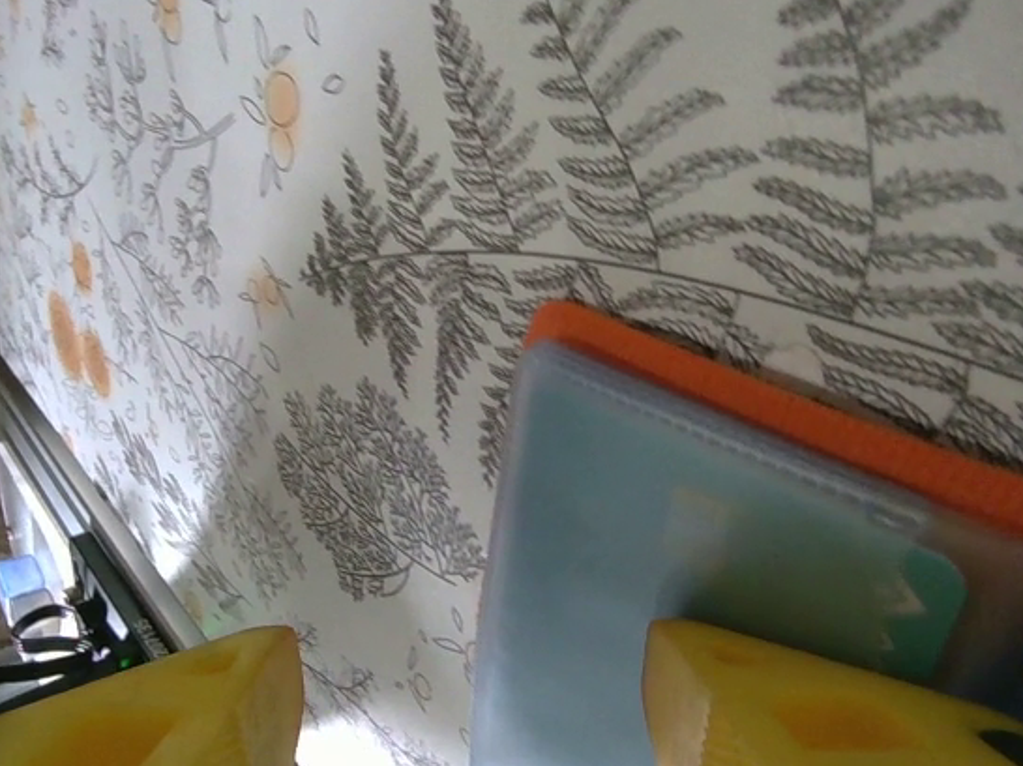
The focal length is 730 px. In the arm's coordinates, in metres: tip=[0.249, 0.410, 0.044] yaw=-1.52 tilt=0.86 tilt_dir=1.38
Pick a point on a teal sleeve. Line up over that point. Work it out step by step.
Teal sleeve: at (647, 587)
Spot straight below the gripper: (578, 598)
Gap right in the picture ≈ 0.011 m
Gap up in the picture ≈ 0.006 m
Picture right, in the arm's axes = (cos(yaw), sin(yaw)) = (cos(-1.52), sin(-1.52)) = (0.051, -0.999)
Picture up, in the arm's axes = (-sin(yaw), cos(yaw)) = (0.999, 0.051)
Move = gap right * picture right + gap up * picture up = 0.011 * (0.051, -0.999) + 0.006 * (0.999, 0.051) = (0.007, -0.011) m
Goal = tip + move = (0.249, 0.410) + (0.007, -0.011) = (0.256, 0.399) m
Length of the move = sqrt(0.007^2 + (-0.011)^2) = 0.013 m
Already lined up (within 0.02 m)? 0.013 < 0.02, so yes
